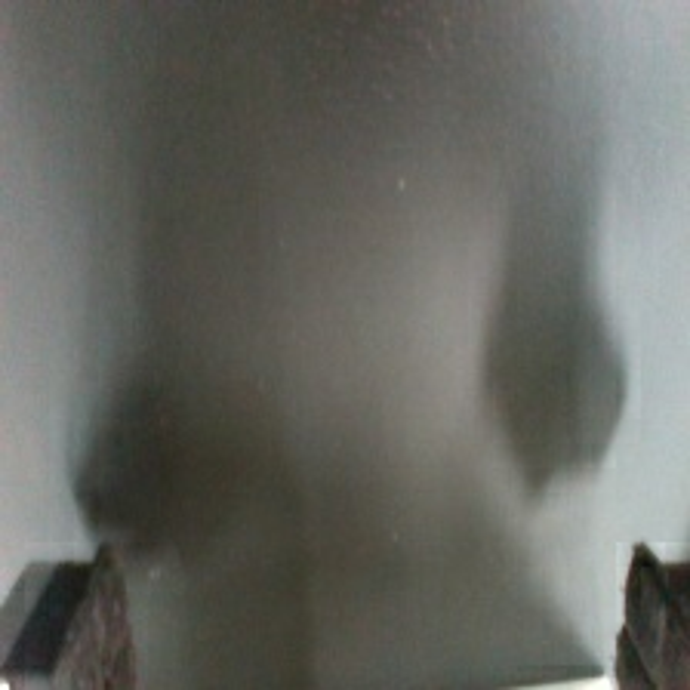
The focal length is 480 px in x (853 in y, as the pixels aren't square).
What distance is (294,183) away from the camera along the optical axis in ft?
0.23

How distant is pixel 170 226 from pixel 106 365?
0.059 ft

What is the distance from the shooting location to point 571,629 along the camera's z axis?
0.350 ft

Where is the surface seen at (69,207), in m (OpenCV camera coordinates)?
(-0.039, -0.010, 0.068)

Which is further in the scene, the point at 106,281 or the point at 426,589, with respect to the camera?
the point at 426,589

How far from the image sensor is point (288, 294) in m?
0.07

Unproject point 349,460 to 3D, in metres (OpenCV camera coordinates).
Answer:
(0.000, 0.012, 0.086)

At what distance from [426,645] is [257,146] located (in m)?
0.07

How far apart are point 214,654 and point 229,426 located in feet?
0.11

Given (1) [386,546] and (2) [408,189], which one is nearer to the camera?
(2) [408,189]

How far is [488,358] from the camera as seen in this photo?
82mm

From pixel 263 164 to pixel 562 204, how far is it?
4.5cm

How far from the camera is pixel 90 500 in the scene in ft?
0.28

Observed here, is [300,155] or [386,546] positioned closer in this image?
[300,155]

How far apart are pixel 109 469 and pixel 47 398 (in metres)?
0.01

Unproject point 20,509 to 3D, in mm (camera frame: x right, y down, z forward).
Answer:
(-57, 16, 84)

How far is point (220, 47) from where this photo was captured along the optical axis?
2.50 inches

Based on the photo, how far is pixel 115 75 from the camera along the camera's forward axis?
63 millimetres

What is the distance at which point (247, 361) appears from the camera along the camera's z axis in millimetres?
79

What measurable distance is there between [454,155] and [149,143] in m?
0.04

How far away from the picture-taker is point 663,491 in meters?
0.10
